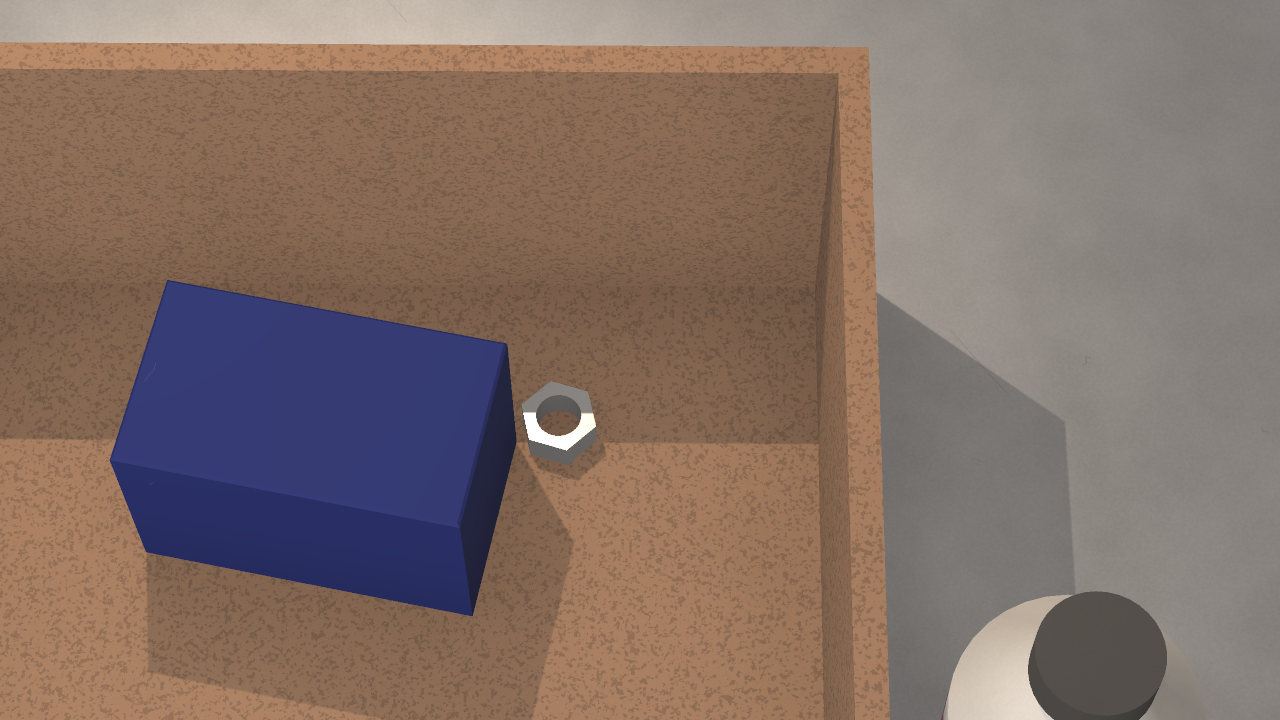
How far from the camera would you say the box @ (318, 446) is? 764 mm
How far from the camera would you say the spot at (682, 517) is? 824 mm
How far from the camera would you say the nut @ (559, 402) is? 834 mm
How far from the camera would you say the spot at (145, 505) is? 787 mm
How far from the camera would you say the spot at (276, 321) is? 781 mm
